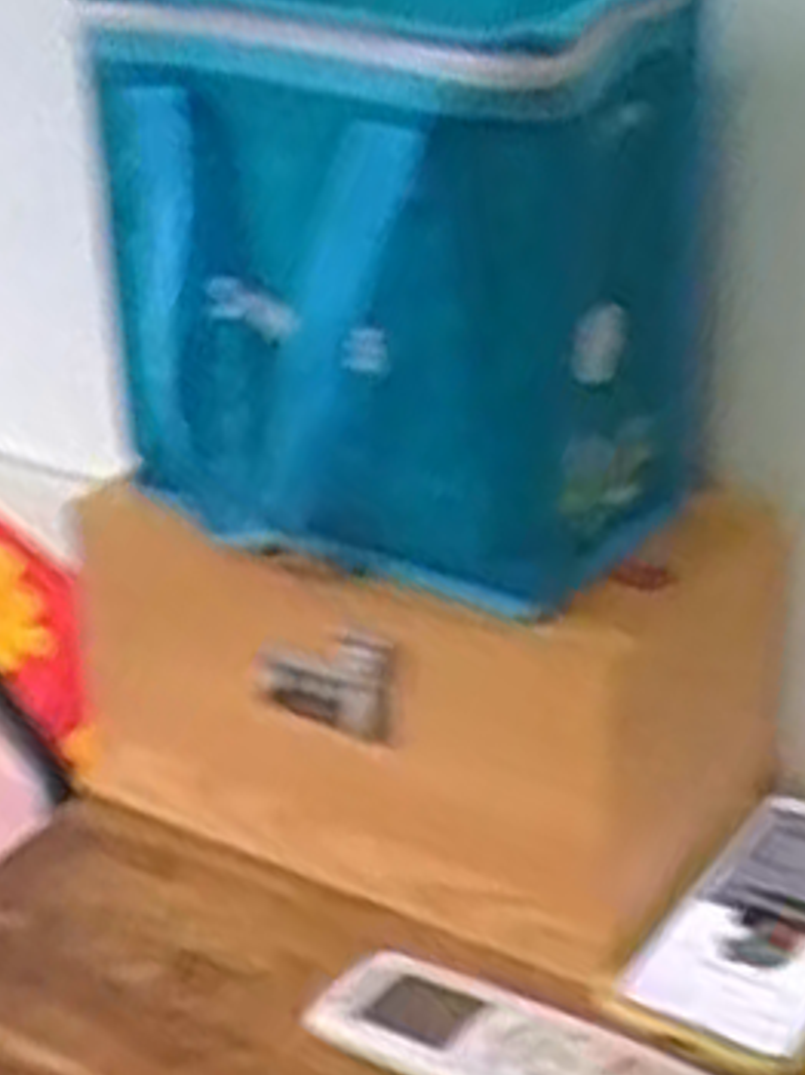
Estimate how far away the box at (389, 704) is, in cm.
89.4
